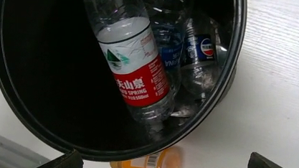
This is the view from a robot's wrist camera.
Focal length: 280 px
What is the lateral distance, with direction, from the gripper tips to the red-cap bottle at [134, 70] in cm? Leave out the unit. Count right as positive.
-4.2

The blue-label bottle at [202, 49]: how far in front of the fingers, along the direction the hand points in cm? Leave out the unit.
27.7

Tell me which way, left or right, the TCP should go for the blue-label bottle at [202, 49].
right

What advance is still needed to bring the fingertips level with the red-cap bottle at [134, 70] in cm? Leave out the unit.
16.6

